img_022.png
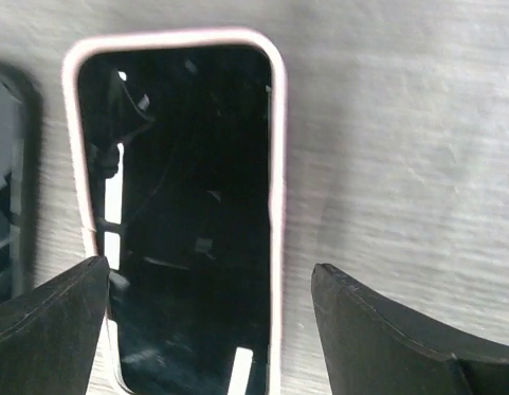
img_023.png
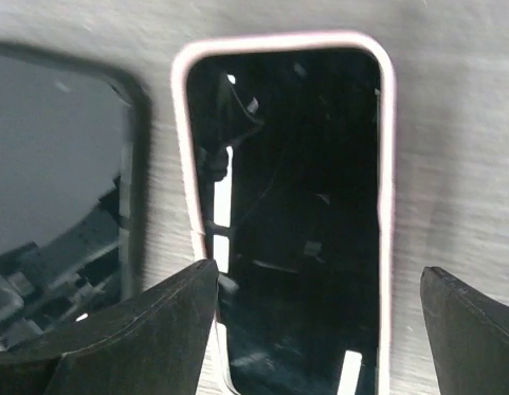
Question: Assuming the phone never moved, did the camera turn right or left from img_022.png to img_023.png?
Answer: left

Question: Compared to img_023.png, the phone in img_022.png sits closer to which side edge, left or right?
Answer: left

